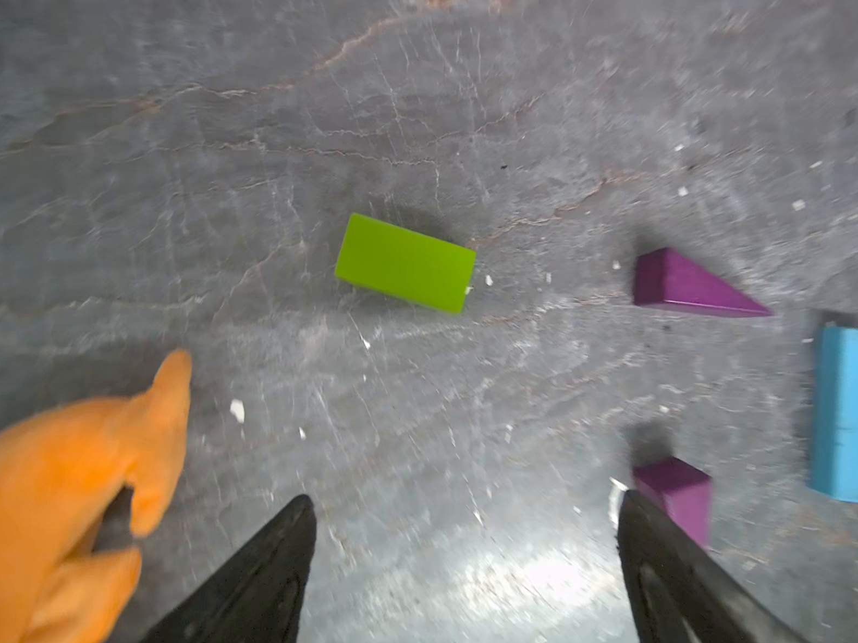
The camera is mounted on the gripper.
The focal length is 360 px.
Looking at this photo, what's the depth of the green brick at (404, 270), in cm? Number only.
16.4

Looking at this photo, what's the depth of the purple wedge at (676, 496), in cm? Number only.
16.7

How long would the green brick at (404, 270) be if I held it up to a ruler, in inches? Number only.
2.3

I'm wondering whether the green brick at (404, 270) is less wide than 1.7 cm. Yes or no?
no

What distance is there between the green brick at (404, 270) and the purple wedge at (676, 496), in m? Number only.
0.158

